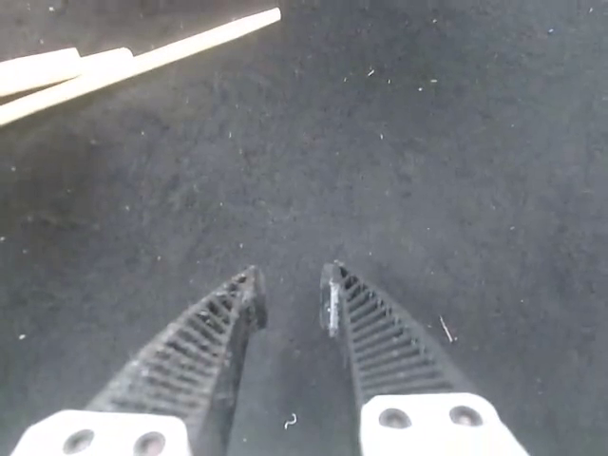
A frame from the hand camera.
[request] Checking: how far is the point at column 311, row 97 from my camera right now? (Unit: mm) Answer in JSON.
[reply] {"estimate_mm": 172}
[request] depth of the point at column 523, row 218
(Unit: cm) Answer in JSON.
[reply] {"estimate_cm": 16.9}
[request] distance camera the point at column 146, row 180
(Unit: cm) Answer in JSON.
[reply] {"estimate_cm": 15.7}
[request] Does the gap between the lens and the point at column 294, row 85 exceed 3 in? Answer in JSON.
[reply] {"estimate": true}
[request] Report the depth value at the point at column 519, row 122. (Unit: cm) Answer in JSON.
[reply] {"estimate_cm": 17.9}
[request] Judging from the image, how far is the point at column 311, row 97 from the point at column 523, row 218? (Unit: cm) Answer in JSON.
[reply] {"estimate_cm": 9.6}
